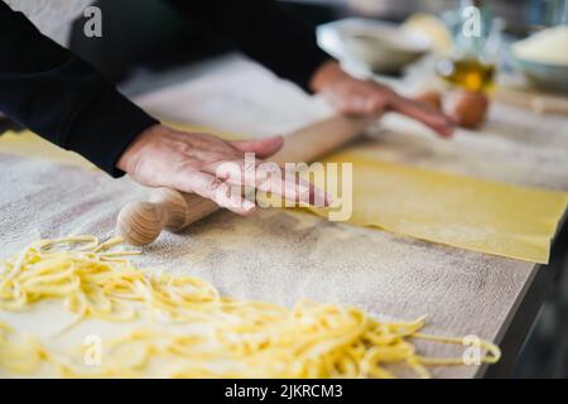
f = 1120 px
Comparing the white ceramic bowl at <372, 43> and the rolling pin handle at <153, 216>, the more distant object is the white ceramic bowl.
Comparing the wooden rolling pin and the brown egg at <467, 107>, the more distant object is the brown egg.
Comparing point <198, 249> and point <342, 316>, the more distant object is point <198, 249>.
Comparing point <188, 52> and point <83, 226>, the more distant object is point <188, 52>.
The wooden rolling pin at <198, 207> and the brown egg at <467, 107> are 59.1 cm apart.
In the real scene, the white ceramic bowl at <372, 43> and point <83, 226> are separated by 82.7 cm, point to point.
Measured in 3D, the distance from point <342, 316> to the rolling pin handle at <153, 216> is 22.2 cm.
